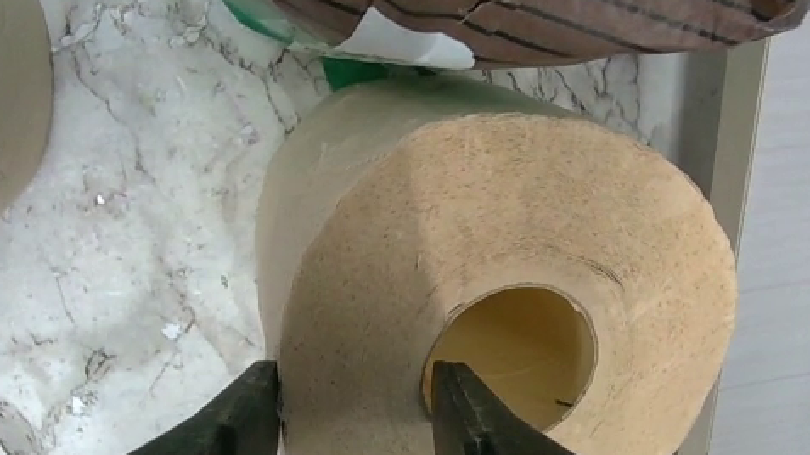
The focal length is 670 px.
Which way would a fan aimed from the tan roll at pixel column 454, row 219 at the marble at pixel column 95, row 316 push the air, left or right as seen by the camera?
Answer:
left
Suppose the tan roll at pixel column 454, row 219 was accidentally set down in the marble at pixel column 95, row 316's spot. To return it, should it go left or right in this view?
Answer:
right
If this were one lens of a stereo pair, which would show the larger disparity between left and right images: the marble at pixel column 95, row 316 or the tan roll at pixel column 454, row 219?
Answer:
the tan roll
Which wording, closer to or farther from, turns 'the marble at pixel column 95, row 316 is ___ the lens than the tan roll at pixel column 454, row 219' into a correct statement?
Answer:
farther from
